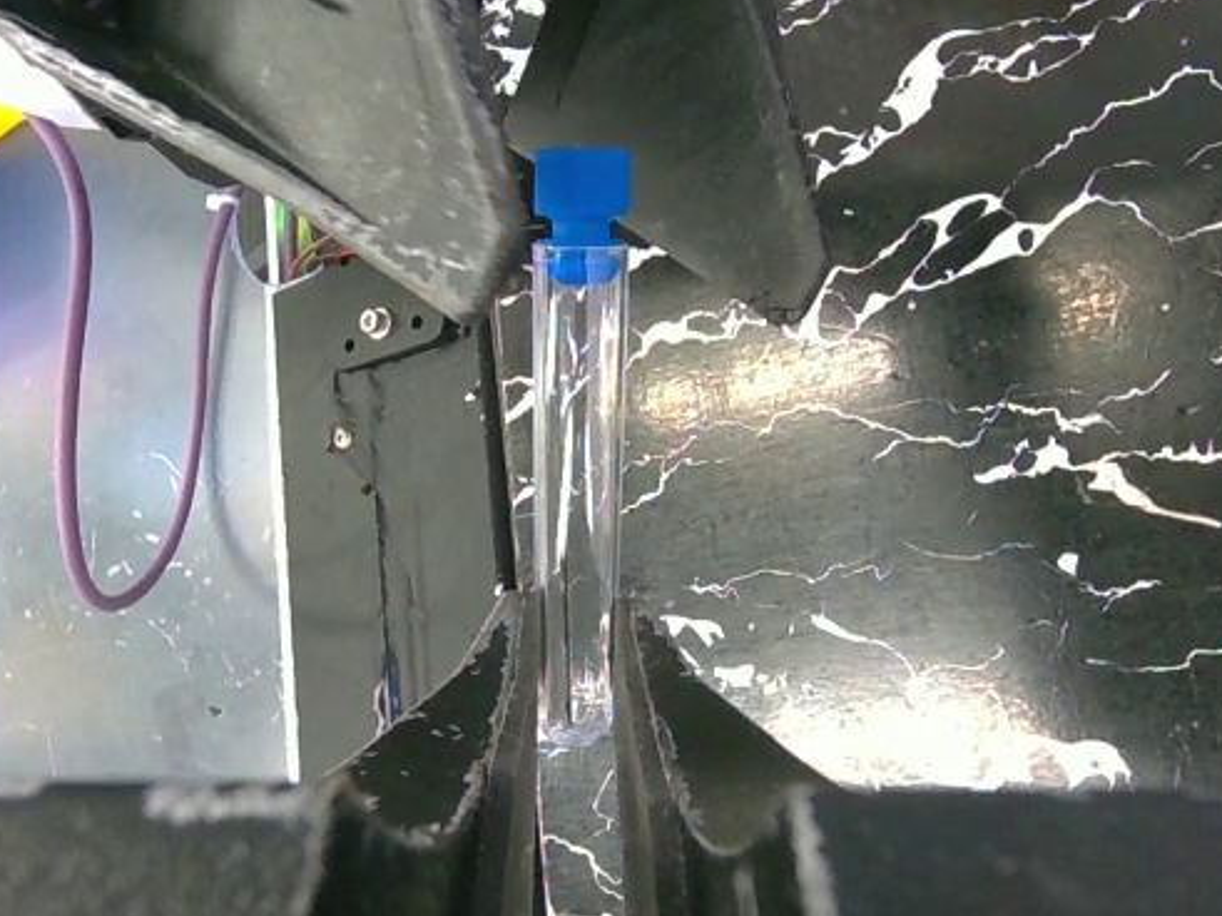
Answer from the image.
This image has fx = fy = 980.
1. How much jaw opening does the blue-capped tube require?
1.2 centimeters
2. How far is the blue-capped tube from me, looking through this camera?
12.3 centimeters
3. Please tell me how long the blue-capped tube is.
8.5 centimeters
